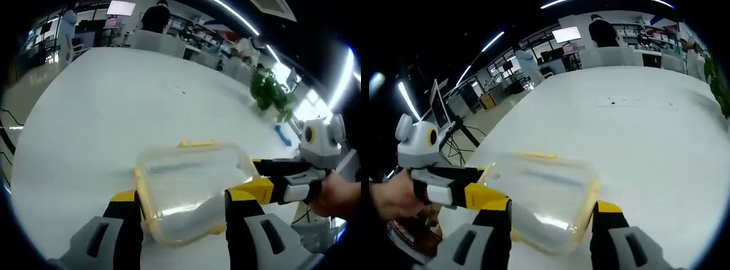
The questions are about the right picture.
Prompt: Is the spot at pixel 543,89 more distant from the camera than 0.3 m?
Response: yes

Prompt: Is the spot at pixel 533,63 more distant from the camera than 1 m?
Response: yes

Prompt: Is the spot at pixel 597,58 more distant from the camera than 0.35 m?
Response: yes

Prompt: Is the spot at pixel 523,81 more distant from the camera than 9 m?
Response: no

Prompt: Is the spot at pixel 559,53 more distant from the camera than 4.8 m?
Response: no

